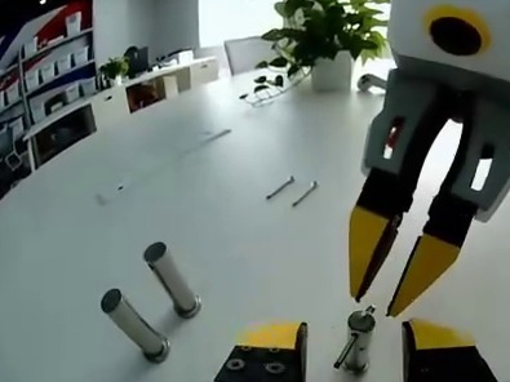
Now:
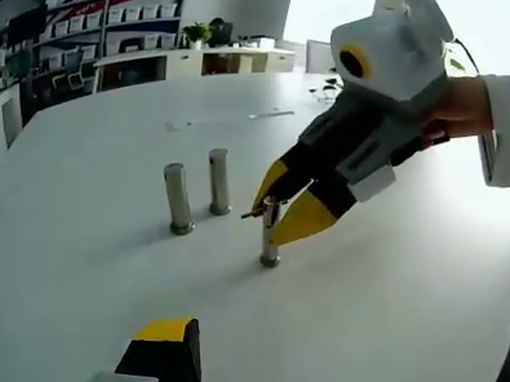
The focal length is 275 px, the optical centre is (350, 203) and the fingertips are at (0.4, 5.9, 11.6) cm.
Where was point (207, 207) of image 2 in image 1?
[171, 310]
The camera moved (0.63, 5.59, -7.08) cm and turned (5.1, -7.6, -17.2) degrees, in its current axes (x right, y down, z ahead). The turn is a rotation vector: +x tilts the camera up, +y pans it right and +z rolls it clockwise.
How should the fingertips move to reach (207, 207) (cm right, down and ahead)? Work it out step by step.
Same point in image 1: (171, 310)
Lens distortion: too large to triangulate
Estimated depth: about 26.6 cm
Right of the camera: about -15.3 cm
Down from the camera: about 0.4 cm
From the fingertips = (right, down, depth) - fingertips = (-15.3, 0.4, 26.6) - (0.4, 5.9, 11.6) = (-15.7, -5.5, 15.0) cm
Between the fingers? no
